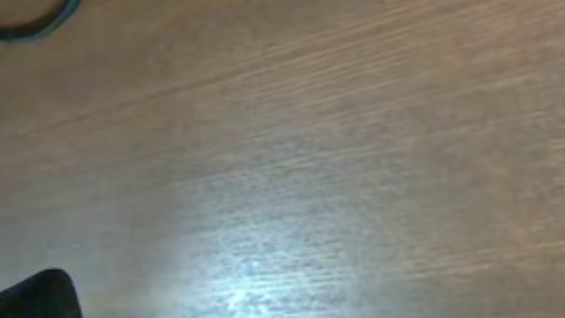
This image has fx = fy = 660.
1. Camera-to-point 547,294 range?
[A] 52.8 cm
[B] 26.2 cm
B
2. How far is point 365,77 from me, looking through this camera?
[A] 121.6 cm
[B] 263.7 cm
[C] 56.1 cm
[D] 25.9 cm
D
3. need distance point 547,294 to point 365,77
[A] 6.9 cm
[B] 11.6 cm
B
4. From the camera, how far is point 424,19?
[A] 36.8 cm
[B] 23.7 cm
B
5. What is the distance between the camera and point 244,300?
[A] 34.0 cm
[B] 15.5 cm
A
6. Please tell me the depth of point 223,274 as seen from the camera.
[A] 18.8 cm
[B] 33.8 cm
B
7. Find the distance between point 225,306 and the camera.
[A] 34.7 cm
[B] 22.6 cm
[C] 53.2 cm
[D] 81.6 cm
A
8. Need depth of point 13,96 from the camera.
[A] 64.3 cm
[B] 35.3 cm
[C] 19.4 cm
B
